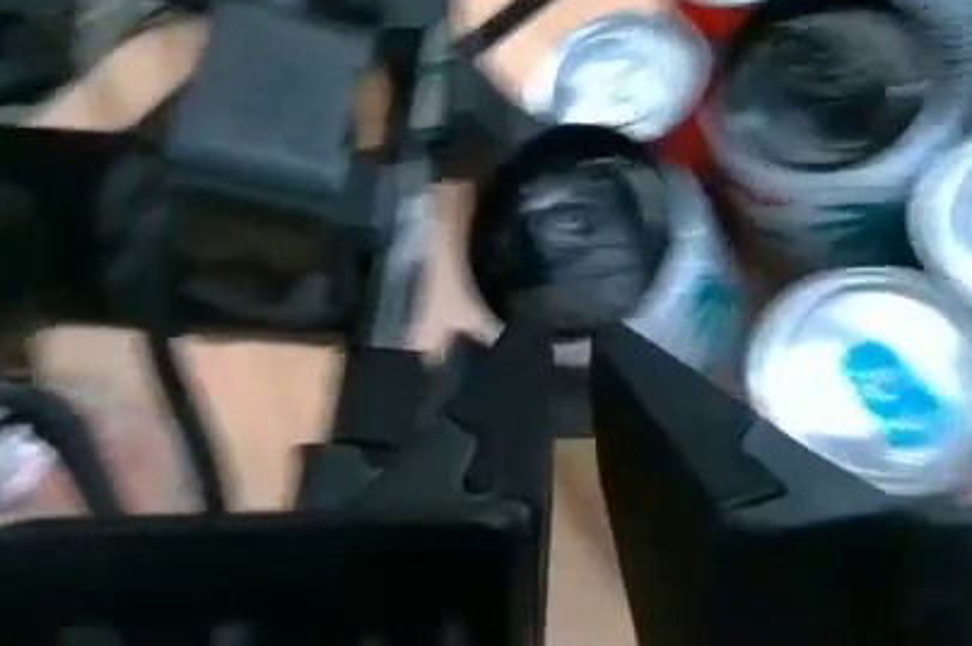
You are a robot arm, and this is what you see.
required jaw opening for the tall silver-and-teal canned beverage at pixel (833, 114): 51 mm
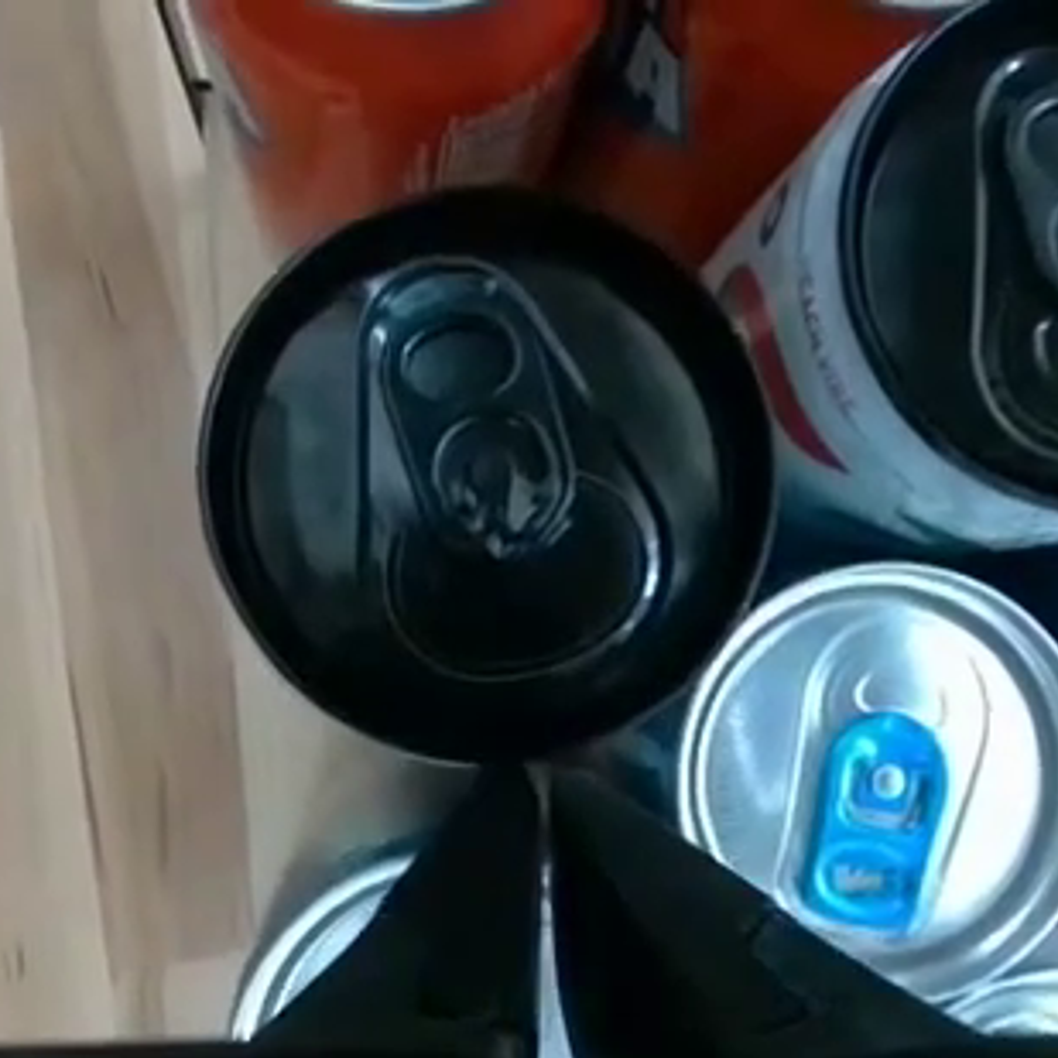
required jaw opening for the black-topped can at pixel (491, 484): 54 mm
